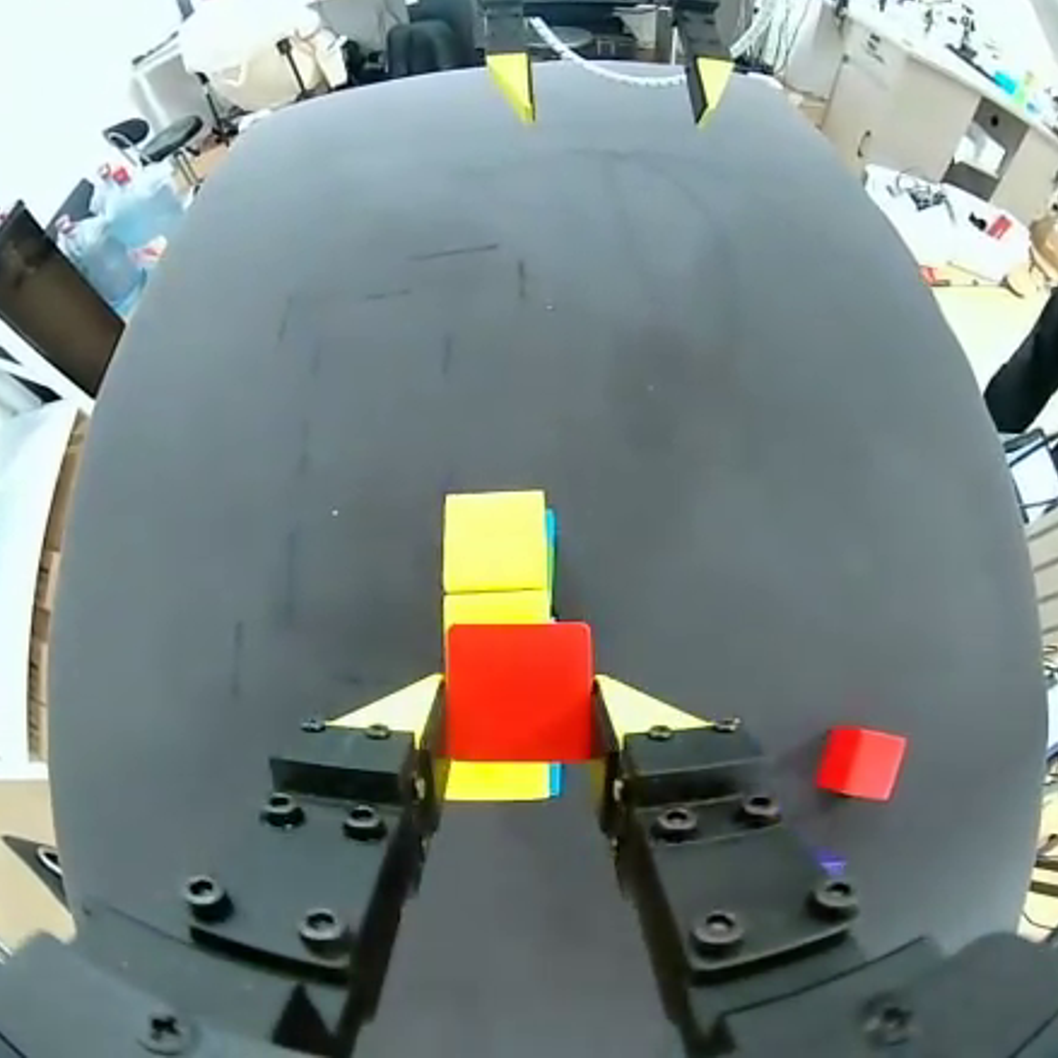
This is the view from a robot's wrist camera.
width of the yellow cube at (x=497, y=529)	3 cm.
